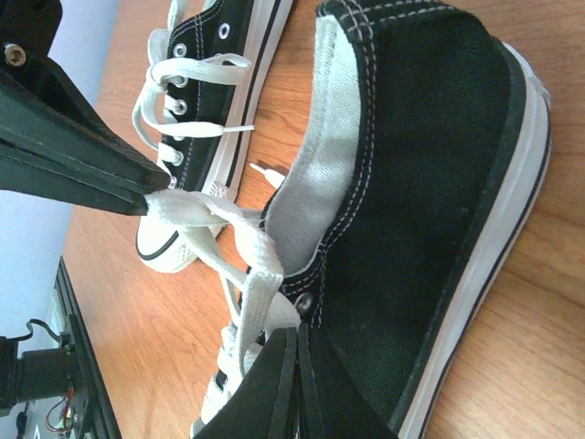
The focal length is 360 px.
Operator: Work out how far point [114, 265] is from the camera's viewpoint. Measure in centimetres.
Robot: 43.1 centimetres
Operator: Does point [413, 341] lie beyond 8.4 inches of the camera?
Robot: no
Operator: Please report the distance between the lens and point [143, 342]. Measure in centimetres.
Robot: 33.2 centimetres
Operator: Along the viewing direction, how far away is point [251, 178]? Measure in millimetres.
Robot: 234 millimetres
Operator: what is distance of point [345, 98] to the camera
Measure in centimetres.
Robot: 10.7 centimetres
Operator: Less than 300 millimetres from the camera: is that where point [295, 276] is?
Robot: yes
